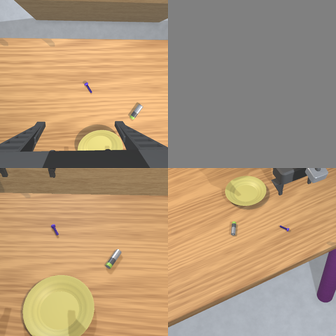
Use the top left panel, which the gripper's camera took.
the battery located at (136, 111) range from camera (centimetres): 31.8
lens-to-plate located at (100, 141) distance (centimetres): 34.9
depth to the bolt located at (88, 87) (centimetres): 29.8
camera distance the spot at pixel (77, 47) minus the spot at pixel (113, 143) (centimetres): -7.0
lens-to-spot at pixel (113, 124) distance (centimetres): 34.0
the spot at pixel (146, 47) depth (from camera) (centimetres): 28.6
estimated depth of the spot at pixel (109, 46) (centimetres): 28.2
